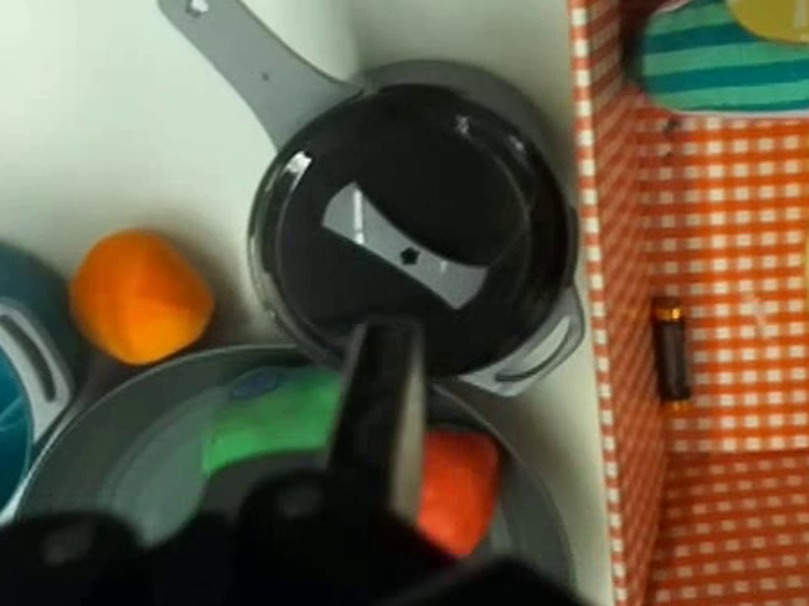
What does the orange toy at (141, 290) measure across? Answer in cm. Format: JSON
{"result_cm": 5.6}
